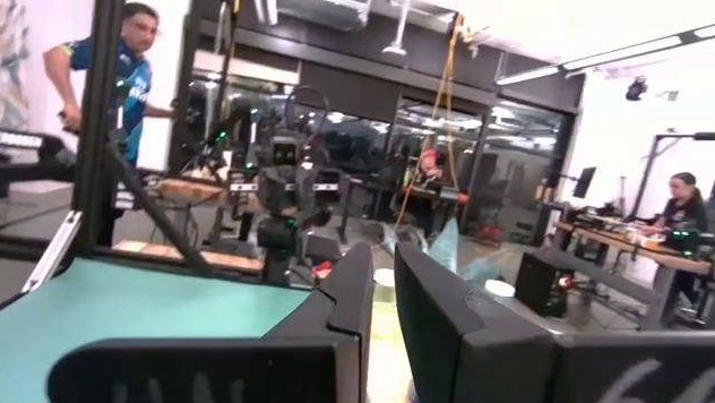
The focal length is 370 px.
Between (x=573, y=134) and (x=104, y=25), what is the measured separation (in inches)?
186.44

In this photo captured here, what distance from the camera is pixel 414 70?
4006mm

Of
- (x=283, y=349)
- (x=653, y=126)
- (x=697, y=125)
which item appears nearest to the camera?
(x=283, y=349)

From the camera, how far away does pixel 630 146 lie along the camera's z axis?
12.127 ft

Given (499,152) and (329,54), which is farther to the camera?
(499,152)

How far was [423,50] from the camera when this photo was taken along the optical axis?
4.013 meters

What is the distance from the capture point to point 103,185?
65.9cm

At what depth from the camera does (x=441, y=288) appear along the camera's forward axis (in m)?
0.077

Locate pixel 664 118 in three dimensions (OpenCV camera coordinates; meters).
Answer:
(2.939, -0.795, 3.525)

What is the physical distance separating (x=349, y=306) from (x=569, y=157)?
4874mm

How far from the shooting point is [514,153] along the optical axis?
4284mm

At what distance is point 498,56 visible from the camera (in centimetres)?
421.1

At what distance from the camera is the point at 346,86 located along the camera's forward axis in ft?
12.728

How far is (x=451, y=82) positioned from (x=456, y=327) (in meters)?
4.406

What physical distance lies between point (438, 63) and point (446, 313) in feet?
14.292

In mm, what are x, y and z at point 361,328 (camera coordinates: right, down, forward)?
(1, 21, 62)

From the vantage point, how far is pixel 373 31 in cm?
388.0

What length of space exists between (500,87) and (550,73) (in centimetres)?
65.0

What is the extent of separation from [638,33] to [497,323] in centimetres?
384.3

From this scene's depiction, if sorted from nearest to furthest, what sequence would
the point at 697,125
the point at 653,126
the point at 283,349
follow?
the point at 283,349, the point at 697,125, the point at 653,126

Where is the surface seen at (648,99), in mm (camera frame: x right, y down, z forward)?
(2932, -1030, 3706)

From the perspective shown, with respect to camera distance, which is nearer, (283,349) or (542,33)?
(283,349)

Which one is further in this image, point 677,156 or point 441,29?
point 441,29
